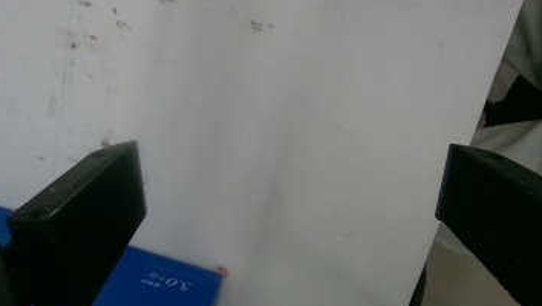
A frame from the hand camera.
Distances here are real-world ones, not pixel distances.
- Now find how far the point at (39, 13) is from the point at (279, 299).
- around 284 millimeters
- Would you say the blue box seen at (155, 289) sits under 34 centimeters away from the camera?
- yes
